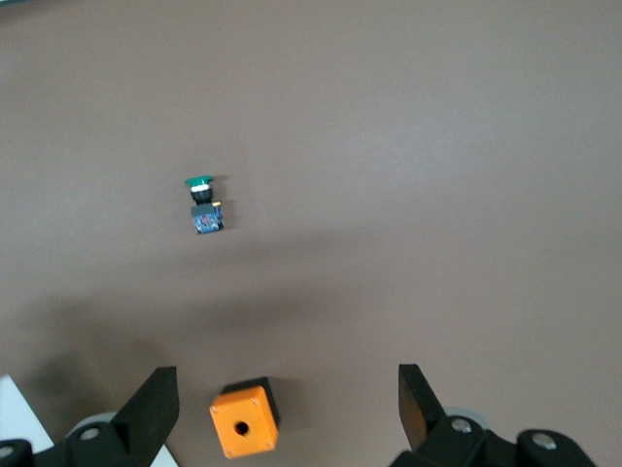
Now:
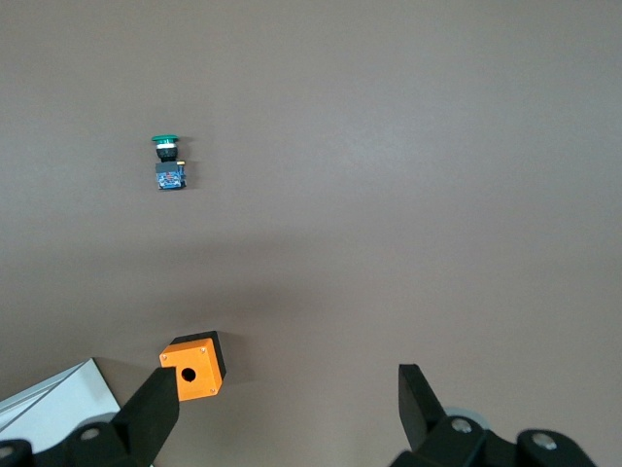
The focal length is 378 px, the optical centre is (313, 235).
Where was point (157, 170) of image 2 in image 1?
[194, 214]
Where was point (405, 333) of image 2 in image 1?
[475, 369]
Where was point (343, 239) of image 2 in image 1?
[396, 270]
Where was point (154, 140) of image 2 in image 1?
[188, 183]
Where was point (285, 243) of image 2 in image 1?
[333, 279]
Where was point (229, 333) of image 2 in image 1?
[281, 378]
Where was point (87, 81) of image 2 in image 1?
[118, 129]
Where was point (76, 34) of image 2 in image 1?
[104, 84]
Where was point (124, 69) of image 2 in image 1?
[153, 113]
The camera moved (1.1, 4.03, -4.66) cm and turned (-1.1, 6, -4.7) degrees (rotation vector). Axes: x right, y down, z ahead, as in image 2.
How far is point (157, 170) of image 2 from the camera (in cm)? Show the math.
Match in image 1: (194, 214)
Lens distortion: small
Corrected for the turn = (194, 214) rotated by (1.1, -6, 4.7) degrees = (151, 194)
Disparity in y = 194 - 170 = 24 px
Pixels from centre = 194 - 235 = -41 px
Depth = (focal length · move down - pixels from centre · move ahead) / disparity = (378 · 4.03 - (-41) · (-4.66)) / 24 = (1523.34 - 191.06) / 24 = 1332.28 / 24 = 55.5 cm
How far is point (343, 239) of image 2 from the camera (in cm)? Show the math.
Match in image 1: (396, 270)
Lens distortion: small
Corrected for the turn = (396, 270) rotated by (1.1, -6, 4.7) degrees = (352, 267)
Disparity in y = 267 - 239 = 28 px
Pixels from centre = 267 - 235 = 32 px
Depth = (focal length · move down - pixels from centre · move ahead) / disparity = (378 · 4.03 - 32 · (-4.66)) / 28 = (1523.34 - (-149.12)) / 28 = 1672.46 / 28 = 59.7 cm
